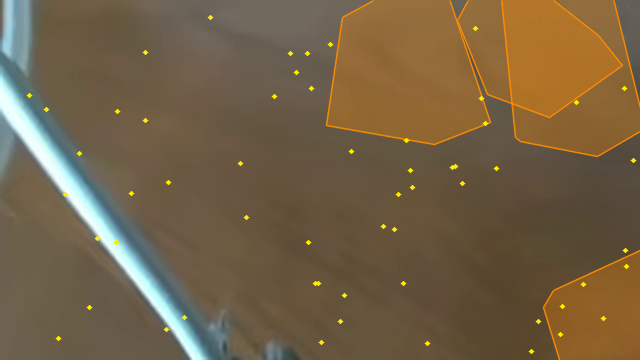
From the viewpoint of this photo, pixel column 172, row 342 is 20.0 inches away.
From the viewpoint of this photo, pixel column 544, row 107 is 18.8 inches away.
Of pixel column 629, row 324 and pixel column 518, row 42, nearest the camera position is pixel column 629, row 324.
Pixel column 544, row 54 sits 19.6 inches from the camera.
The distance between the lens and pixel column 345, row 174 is 20.4 inches.
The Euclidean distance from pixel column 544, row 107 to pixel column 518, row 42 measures 2.3 inches.
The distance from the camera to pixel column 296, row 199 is 20.6 inches.
